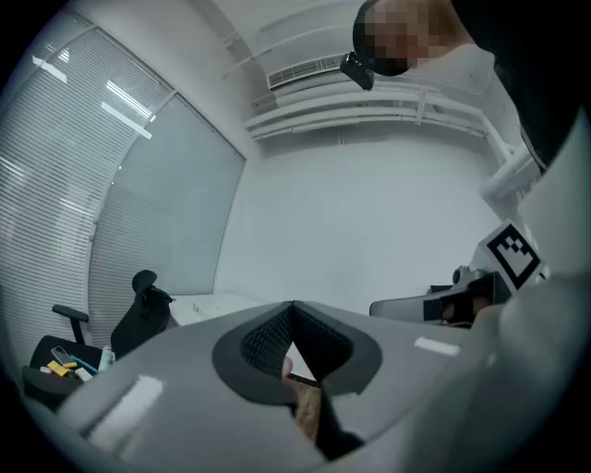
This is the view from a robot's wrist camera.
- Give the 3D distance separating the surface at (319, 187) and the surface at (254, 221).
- 88 cm
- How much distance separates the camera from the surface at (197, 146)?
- 103 cm
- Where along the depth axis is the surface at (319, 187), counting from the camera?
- 149 cm
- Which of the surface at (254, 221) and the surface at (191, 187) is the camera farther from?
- The surface at (254, 221)
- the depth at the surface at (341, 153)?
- 150 cm
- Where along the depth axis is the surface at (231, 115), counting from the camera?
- 129 cm
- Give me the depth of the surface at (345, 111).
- 117 cm
